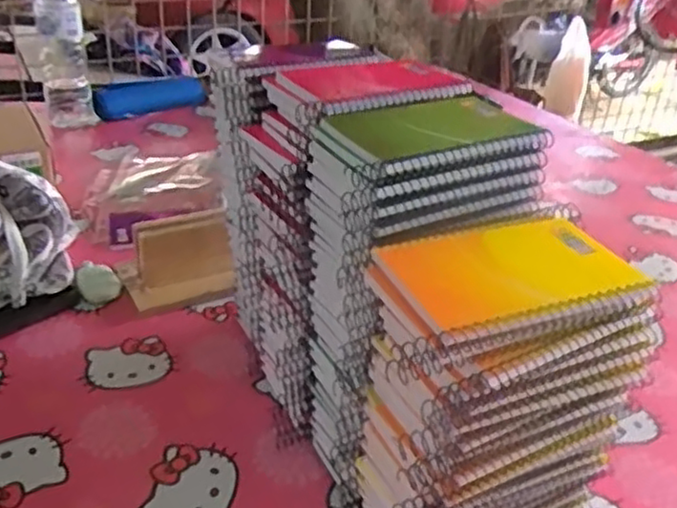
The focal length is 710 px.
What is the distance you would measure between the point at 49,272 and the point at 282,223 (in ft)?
1.180

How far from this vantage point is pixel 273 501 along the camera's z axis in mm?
552

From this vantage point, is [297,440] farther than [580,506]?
Yes

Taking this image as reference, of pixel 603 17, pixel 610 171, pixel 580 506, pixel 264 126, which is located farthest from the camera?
pixel 603 17

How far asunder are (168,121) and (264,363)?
73.3 cm

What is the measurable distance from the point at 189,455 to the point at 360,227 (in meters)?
0.286

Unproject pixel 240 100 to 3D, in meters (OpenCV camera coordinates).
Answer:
(-0.080, -0.125, 0.574)

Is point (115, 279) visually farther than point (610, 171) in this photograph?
No

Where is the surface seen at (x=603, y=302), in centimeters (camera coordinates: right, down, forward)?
(13.8, 2.5, 37.1)

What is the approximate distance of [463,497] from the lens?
0.387 metres

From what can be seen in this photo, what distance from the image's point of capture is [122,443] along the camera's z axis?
1.949ft

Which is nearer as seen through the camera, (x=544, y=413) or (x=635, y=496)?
(x=544, y=413)

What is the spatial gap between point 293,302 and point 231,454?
0.476ft

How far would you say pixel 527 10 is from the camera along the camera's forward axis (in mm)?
1883

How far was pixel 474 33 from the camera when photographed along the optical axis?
1835 millimetres

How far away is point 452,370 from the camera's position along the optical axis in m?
0.346

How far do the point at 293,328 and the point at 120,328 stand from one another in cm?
25.2

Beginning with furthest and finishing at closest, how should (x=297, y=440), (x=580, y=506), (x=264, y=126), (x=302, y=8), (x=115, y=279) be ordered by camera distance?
(x=302, y=8) > (x=115, y=279) > (x=297, y=440) > (x=264, y=126) > (x=580, y=506)

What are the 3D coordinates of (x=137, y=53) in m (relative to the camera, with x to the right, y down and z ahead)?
(-0.453, -0.449, 1.579)

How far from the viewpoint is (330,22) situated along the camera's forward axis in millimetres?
1630

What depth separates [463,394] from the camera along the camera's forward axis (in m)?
0.350

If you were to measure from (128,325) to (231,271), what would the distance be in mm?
131

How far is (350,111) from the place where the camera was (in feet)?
1.660
